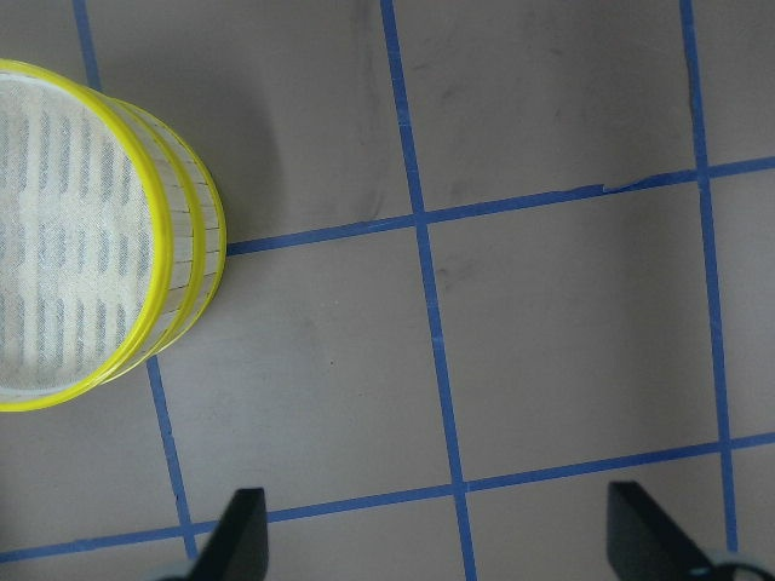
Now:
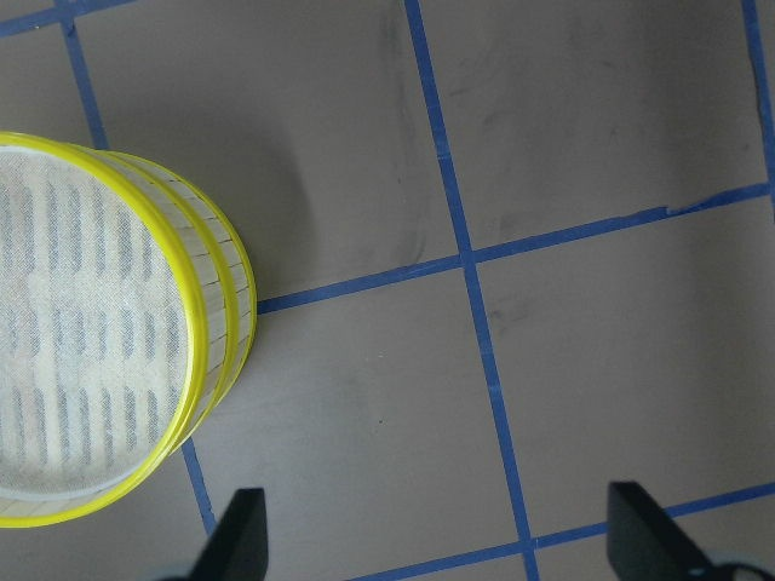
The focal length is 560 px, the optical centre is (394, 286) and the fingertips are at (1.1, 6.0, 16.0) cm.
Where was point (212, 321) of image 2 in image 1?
[177, 244]
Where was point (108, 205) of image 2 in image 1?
[95, 135]
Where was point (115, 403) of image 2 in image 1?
[88, 313]
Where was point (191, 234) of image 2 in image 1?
[167, 166]
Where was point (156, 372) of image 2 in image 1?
[127, 288]
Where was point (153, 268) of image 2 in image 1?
[130, 194]
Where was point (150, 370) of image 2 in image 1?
[121, 286]
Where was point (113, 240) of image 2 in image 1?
[97, 166]
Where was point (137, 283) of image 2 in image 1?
[115, 207]
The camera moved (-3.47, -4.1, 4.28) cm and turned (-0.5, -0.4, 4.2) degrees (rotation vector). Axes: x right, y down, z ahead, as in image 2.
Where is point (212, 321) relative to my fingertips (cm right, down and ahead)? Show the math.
In image 1: (177, 244)
Lens distortion: small
With the camera's turn undone = (177, 244) rotated by (0.5, 0.4, -4.2) degrees = (179, 255)
Shift in y = 255 - 321 = -66 px
Pixels from centre = 255 - 286 = -31 px
Depth = (focal length * move down - pixels from centre * move ahead) / shift = (560 * (-4.1) - (-31) * 4.28) / (-66) = (-2296 - (-132.68)) / (-66) = -2163.32 / (-66) = 32.8 cm
Right of the camera = (x - centre x) * depth / focal length = (212 - 394) * 32.8 / 560 = -10.7 cm
Down from the camera = (y - centre y) * depth / focal length = (321 - 286) * 32.8 / 560 = 2.0 cm
Offset = (right, down, depth) - fingertips = (-10.7, 2.0, 32.8) - (1.1, 6.0, 16.0) = (-11.8, -4.0, 16.8) cm
Between the fingers? no
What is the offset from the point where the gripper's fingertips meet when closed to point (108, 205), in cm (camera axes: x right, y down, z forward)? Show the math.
In image 1: (95, 135)
Lens distortion: small
With the camera's turn undone = (95, 135) rotated by (0.5, 0.4, -4.2) degrees = (89, 152)
Shift in y = 152 - 205 = -53 px
Pixels from centre = 152 - 286 = -134 px
Depth = (focal length * move down - pixels from centre * move ahead) / shift = (560 * (-4.1) - (-134) * 4.28) / (-53) = (-2296 - (-573.52)) / (-53) = -1722.48 / (-53) = 32.5 cm
Right of the camera = (x - centre x) * depth / focal length = (108 - 394) * 32.5 / 560 = -16.6 cm
Down from the camera = (y - centre y) * depth / focal length = (205 - 286) * 32.5 / 560 = -4.7 cm
Offset = (right, down, depth) - fingertips = (-16.6, -4.7, 32.5) - (1.1, 6.0, 16.0) = (-17.7, -10.7, 16.5) cm
Between the fingers? no
